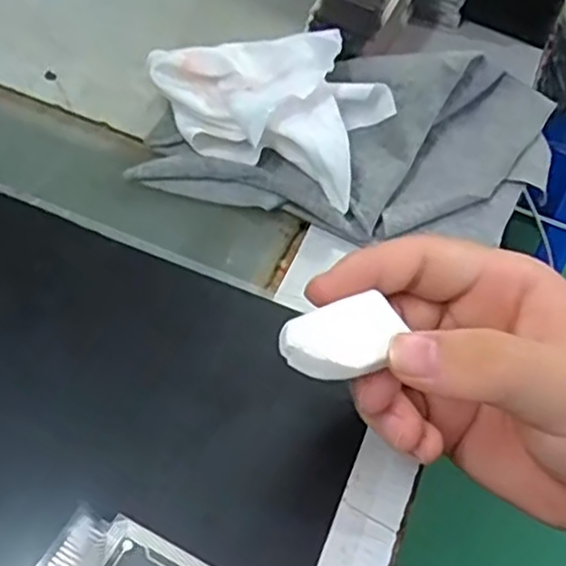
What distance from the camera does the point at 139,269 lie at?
0.979ft

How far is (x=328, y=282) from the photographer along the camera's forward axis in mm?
221

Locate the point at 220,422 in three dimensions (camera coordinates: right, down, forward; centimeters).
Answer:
(-2.3, 5.2, 26.1)

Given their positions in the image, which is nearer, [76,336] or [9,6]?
[76,336]

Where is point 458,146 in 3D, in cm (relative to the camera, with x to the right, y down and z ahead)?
(9.6, -7.5, 38.4)

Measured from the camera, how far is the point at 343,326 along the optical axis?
0.213m

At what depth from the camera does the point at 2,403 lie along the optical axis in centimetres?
25.7

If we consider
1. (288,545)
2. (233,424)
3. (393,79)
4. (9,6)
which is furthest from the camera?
(9,6)

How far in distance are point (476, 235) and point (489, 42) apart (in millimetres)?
190

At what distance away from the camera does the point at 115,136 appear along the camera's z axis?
0.354m

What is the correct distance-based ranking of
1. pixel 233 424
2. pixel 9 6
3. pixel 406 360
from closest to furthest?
pixel 406 360 < pixel 233 424 < pixel 9 6

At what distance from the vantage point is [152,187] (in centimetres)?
33.2

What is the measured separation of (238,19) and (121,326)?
23.5 centimetres

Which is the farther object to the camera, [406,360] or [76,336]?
[76,336]

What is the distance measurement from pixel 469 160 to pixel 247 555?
0.791 feet

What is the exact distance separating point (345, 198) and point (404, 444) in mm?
139

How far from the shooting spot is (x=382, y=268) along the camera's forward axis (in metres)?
0.226

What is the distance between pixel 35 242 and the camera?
30.0 cm

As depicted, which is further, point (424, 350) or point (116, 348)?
point (116, 348)

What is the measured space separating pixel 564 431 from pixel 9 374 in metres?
0.195

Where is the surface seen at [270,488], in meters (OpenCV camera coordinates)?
(-0.004, 0.073, 0.246)

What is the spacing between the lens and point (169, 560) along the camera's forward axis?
225 millimetres
